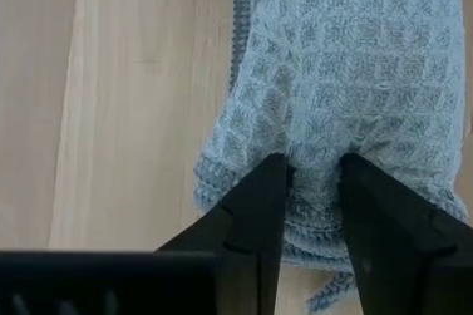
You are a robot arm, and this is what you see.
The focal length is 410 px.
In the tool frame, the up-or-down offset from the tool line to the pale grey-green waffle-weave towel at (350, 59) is three centimetres up.
